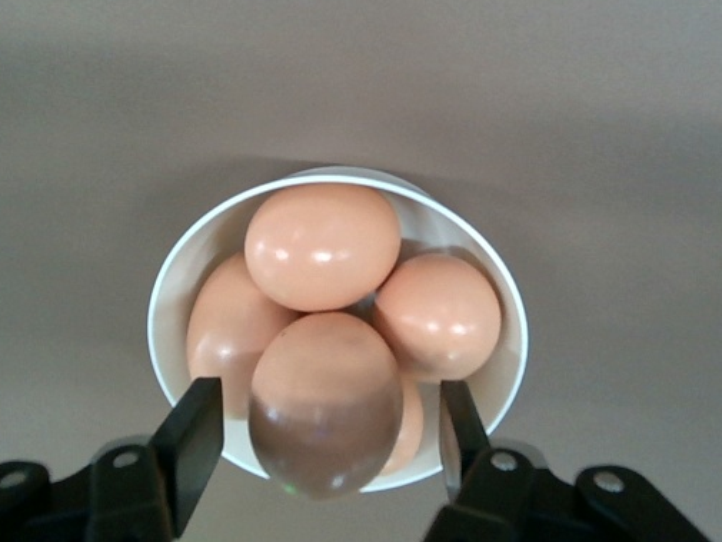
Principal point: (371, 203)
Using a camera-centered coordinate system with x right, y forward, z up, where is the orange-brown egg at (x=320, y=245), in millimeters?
(-15, 162, -12)
